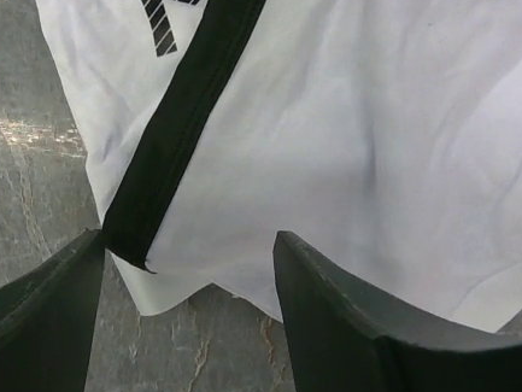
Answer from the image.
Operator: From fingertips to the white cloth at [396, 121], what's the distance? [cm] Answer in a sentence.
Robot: That's about 8.3 cm.
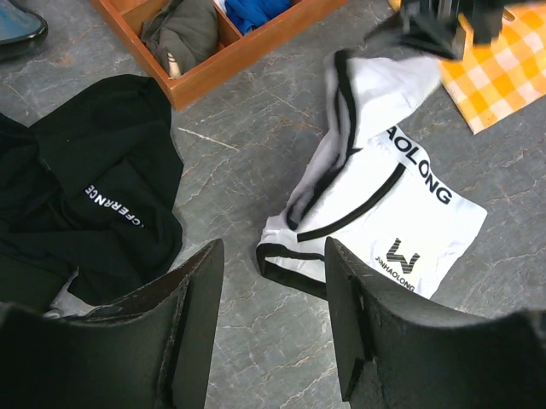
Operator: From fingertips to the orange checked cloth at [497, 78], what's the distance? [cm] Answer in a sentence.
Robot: That's about 43.5 cm.
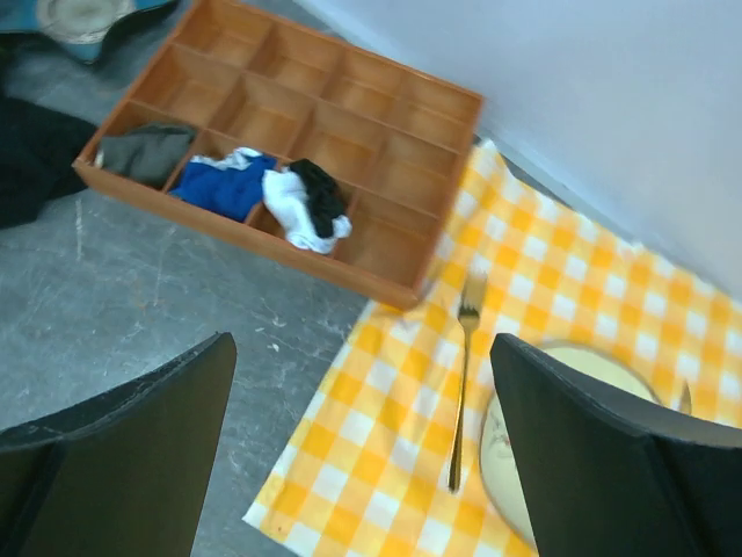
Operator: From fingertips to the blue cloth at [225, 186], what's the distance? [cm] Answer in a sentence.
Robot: That's about 33.0 cm.
